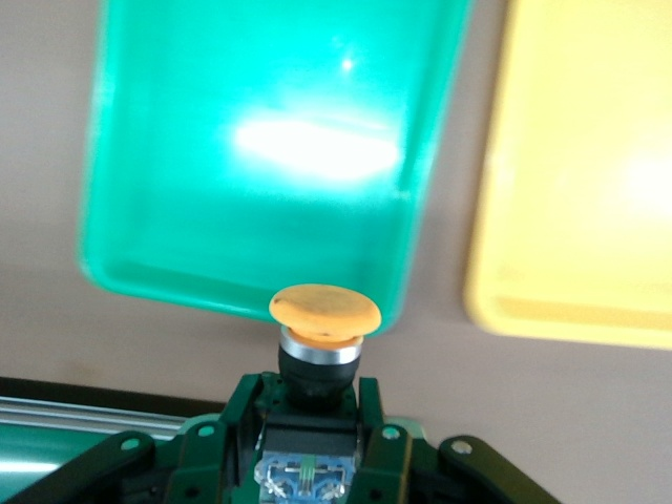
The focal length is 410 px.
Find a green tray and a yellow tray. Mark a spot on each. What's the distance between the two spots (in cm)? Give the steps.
Green tray: pixel (267, 130), depth ≈ 32.4 cm
Yellow tray: pixel (570, 261), depth ≈ 34.9 cm
Gap across the image ≈ 27.8 cm
Depth gap = 34.9 - 32.4 = 2.5 cm
Straight-line distance = √(gap across the image² + depth gap²) = √(27.8² + 2.5²) = 27.9 cm
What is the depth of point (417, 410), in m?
0.37
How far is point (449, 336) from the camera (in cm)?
36.0
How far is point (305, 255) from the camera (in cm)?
34.3
